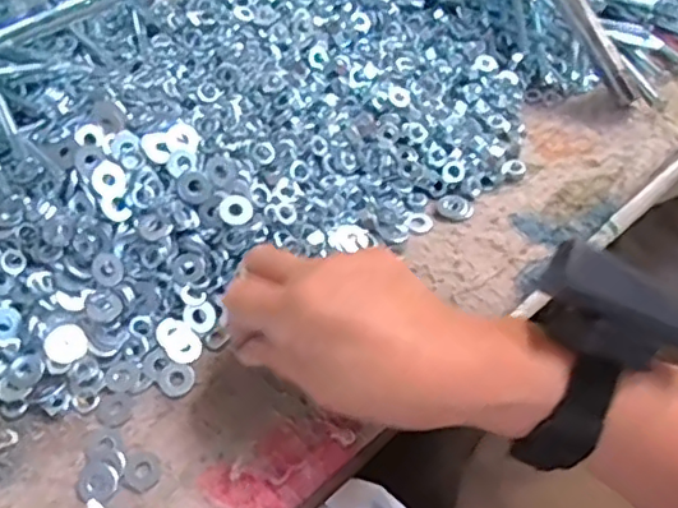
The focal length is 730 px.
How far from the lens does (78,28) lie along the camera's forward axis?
1.613 feet

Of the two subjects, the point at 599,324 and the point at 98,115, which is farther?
the point at 98,115

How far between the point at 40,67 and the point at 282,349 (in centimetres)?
25.6

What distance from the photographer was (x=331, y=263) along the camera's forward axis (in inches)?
13.30

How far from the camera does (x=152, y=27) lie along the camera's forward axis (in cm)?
49.1

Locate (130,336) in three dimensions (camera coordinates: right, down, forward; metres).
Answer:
(-0.114, 0.045, 0.394)

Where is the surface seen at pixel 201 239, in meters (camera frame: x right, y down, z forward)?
(-0.078, -0.008, 0.406)

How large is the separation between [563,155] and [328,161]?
16.2cm

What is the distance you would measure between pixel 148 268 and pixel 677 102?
393mm

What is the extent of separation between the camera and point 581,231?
17.72 inches

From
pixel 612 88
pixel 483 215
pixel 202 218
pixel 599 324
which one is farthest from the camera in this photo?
pixel 612 88

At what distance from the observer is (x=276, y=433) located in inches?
14.29

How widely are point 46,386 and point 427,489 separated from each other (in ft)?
0.96

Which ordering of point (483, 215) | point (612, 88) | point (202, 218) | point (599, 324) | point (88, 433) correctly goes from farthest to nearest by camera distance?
point (612, 88)
point (483, 215)
point (202, 218)
point (88, 433)
point (599, 324)

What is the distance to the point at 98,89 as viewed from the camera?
442 mm

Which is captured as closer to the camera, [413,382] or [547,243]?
[413,382]

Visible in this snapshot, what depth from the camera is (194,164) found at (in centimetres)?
41.3

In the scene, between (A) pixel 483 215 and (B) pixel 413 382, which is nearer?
(B) pixel 413 382

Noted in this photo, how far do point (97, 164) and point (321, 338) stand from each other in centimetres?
17.7

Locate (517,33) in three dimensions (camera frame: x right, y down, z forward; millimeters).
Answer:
(133, -164, 546)

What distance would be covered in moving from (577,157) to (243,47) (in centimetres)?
23.3

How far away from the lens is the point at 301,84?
0.46 m

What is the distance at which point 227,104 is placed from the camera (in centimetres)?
43.8
